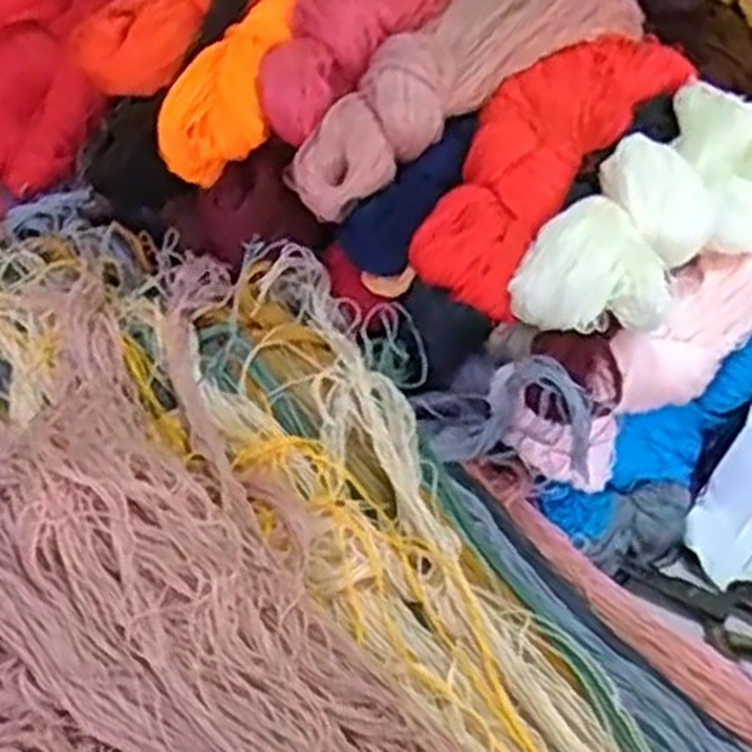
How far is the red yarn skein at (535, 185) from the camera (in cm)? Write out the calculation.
Opposite edges: (652, 38), (453, 297)
Actual size ≈ 22.1 cm
Apparent size = sqrt((652 - 453)^2 + (297 - 38)^2) = 327 px
Focal length ≈ 980 px
Distance = focal length * actual size / apparent size = 980 * 22.1 / 327 = 66.2 cm
